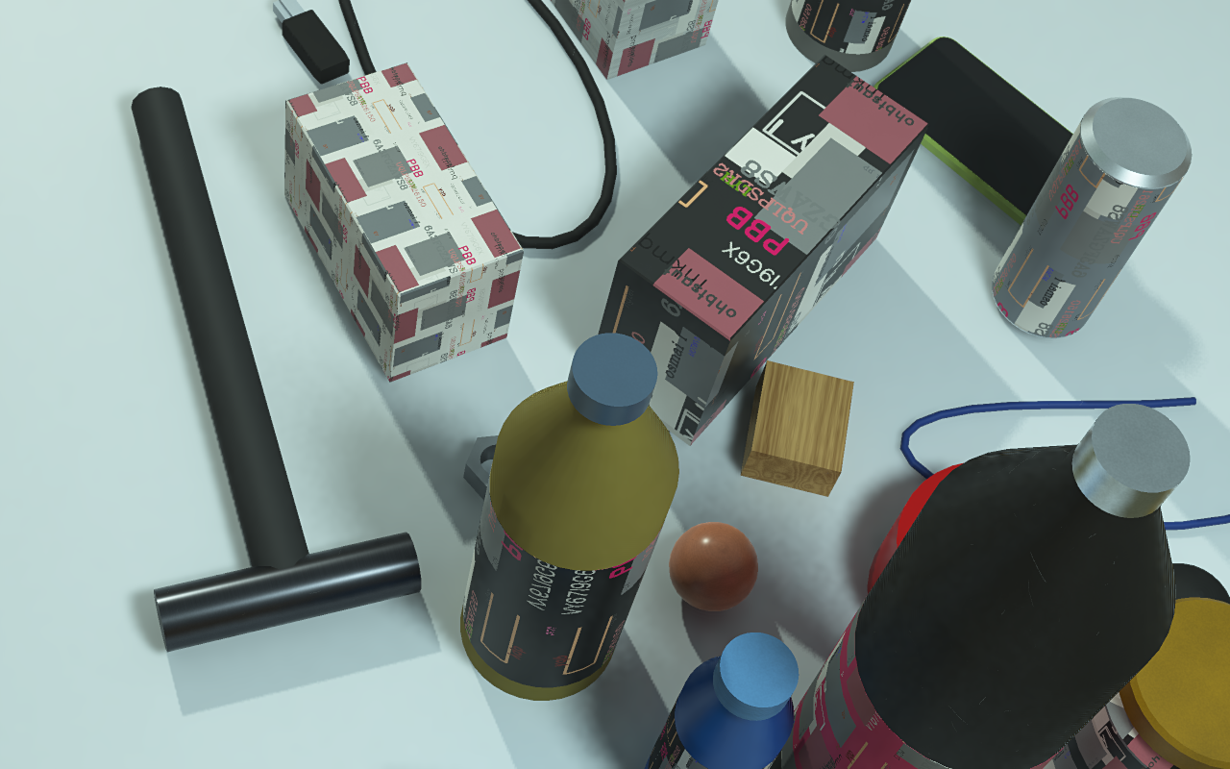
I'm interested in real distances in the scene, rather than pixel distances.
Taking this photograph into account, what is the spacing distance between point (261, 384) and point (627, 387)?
0.927 ft

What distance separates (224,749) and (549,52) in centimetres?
42.0

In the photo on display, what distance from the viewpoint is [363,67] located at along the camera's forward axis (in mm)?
975

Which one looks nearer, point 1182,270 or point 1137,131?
point 1137,131

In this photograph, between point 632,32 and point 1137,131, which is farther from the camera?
point 632,32

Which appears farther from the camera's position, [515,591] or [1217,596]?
[1217,596]

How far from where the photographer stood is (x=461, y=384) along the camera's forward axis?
35.01 inches

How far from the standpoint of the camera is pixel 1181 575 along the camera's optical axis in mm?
843

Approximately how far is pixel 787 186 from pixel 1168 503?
9.79 inches

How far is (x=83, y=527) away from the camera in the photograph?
2.693 feet

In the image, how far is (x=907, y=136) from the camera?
0.889m

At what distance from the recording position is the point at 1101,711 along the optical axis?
74.0 cm

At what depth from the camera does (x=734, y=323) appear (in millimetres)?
817

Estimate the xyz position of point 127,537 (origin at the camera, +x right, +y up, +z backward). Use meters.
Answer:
(-0.213, -0.067, -0.821)

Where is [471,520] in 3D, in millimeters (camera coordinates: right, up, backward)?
(-65, -62, -852)

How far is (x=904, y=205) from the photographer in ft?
3.246

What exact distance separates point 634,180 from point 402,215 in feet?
0.548

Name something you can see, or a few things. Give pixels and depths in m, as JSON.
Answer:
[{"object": "ball", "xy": [713, 566], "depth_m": 0.817}, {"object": "box", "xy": [400, 220], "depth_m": 0.842}]
